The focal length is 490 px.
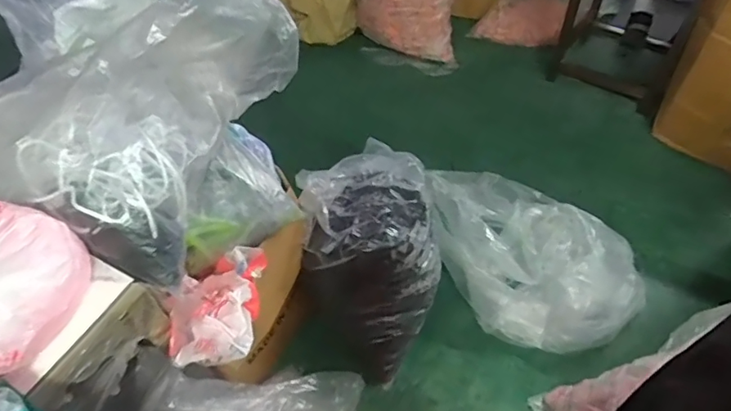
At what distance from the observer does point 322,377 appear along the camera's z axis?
113.1 centimetres

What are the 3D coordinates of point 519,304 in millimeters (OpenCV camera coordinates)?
(396, 253, 1266)

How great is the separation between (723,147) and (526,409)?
1137mm

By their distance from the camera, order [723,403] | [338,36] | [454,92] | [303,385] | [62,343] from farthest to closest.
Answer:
[338,36] → [454,92] → [303,385] → [62,343] → [723,403]

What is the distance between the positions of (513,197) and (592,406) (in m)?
0.65

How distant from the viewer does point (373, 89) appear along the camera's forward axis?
1.96m

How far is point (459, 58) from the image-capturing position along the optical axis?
2.09 meters

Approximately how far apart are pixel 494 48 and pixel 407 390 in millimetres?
1485

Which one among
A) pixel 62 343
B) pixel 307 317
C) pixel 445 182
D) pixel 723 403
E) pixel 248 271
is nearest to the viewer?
pixel 723 403

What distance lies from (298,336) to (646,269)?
1.01m

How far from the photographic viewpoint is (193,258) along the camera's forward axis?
0.87 meters

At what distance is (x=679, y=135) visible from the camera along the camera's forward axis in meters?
1.67

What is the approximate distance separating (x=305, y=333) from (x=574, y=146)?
118.5 cm

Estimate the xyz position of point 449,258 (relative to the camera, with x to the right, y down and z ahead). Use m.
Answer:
(0.241, 0.152, 1.416)

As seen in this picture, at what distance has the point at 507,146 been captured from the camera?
175.5 cm

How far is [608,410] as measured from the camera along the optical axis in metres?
1.03

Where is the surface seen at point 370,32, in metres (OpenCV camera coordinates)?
(0.025, -0.800, 2.276)

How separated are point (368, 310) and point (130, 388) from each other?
1.774 feet

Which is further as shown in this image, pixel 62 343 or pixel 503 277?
pixel 503 277

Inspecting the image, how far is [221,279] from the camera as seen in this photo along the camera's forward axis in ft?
2.88

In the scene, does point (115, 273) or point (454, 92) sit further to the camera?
point (454, 92)

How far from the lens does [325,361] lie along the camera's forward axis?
4.059 feet

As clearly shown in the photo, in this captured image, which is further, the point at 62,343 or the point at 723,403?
the point at 62,343
